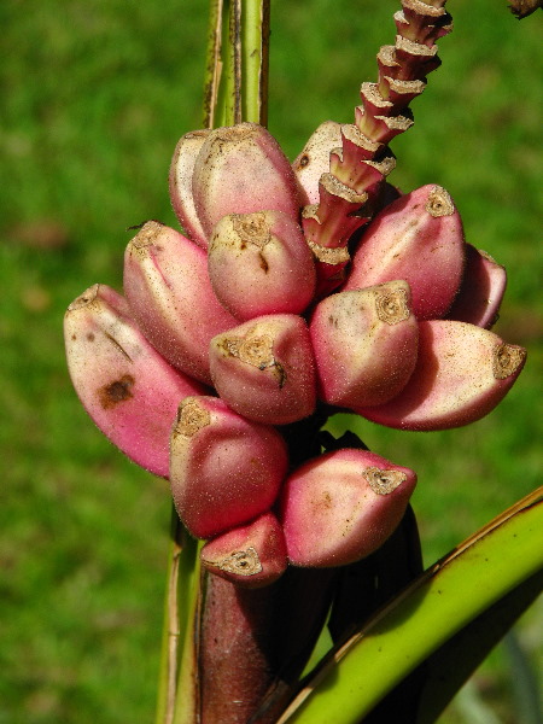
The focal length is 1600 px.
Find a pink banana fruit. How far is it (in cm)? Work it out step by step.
Location: (124, 378)
Edge pixels: (83, 293), (168, 472)
Apparent size = √((168 − 83)² + (472 − 293)²) = 198 px
True size ≈ 5.8 cm
Depth = focal length × true size / apparent size = 1600 × 5.8 / 198 = 46.9 cm
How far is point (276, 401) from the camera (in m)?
0.431
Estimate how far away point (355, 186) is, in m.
0.426
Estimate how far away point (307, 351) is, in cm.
43.9
